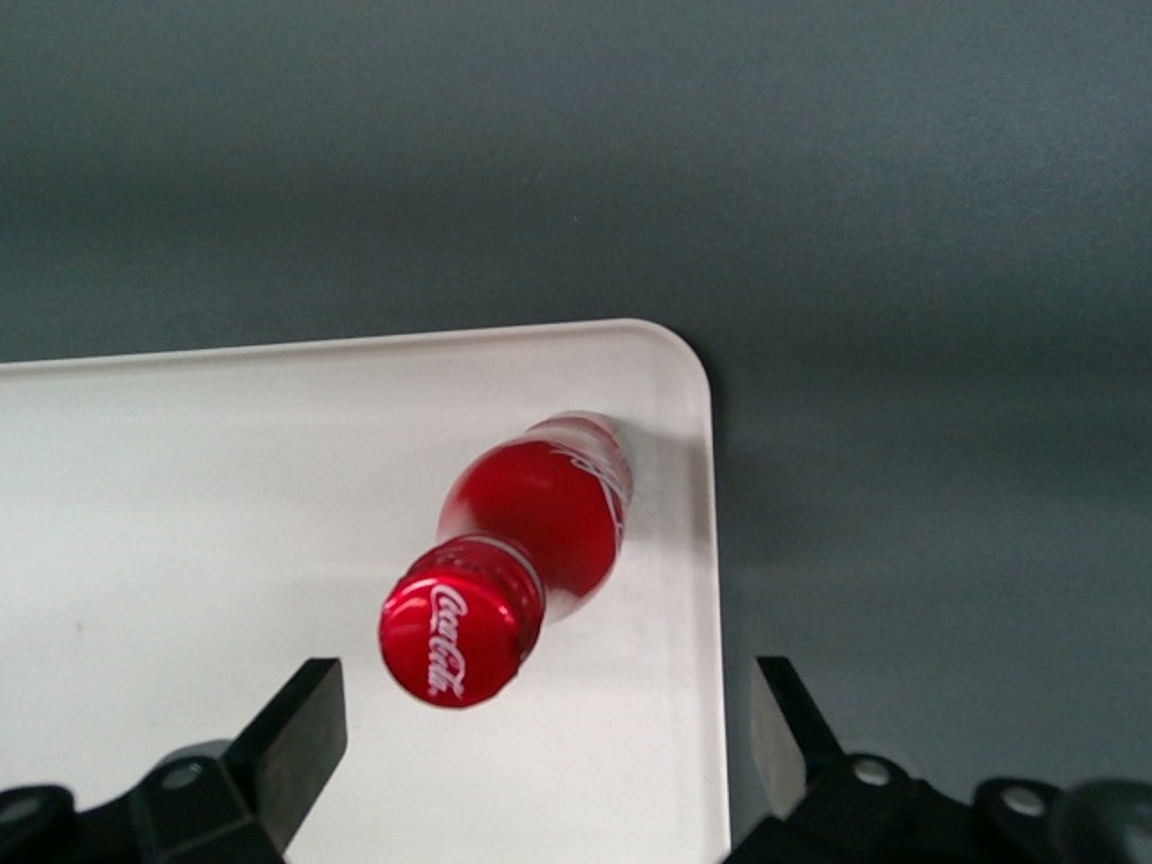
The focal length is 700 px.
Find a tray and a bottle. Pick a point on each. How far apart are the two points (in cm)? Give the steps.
Tray: at (218, 512), depth ≈ 32.1 cm
Bottle: at (530, 531), depth ≈ 17.6 cm
Difference across the image ≈ 15.7 cm
Depth difference = 32.1 - 17.6 = 14.5 cm
Straight-line distance = √(difference across the image² + depth difference²) = √(15.7² + 14.5²) = 21.4 cm
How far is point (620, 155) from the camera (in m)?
0.29
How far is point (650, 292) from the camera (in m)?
0.29
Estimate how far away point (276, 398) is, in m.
0.31
